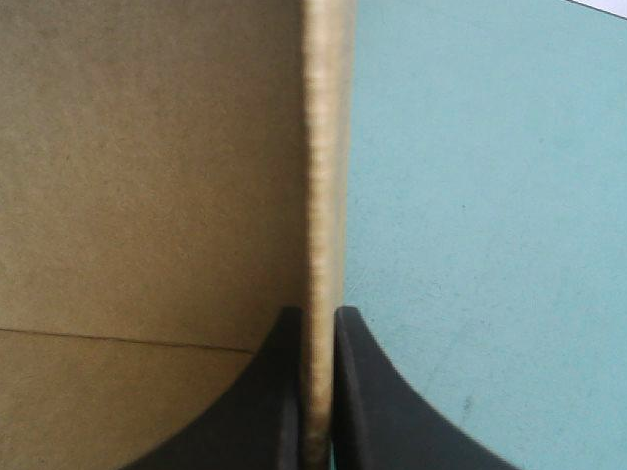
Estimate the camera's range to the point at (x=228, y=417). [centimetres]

About 7.4 cm.

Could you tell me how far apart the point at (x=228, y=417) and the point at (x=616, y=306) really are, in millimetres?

Just about 389 mm.

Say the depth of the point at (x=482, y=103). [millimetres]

I'd estimate 404 mm.

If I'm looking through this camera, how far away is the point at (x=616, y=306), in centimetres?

About 37.8 cm.

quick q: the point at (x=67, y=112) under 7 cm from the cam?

No.

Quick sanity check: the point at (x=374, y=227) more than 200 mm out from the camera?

Yes.

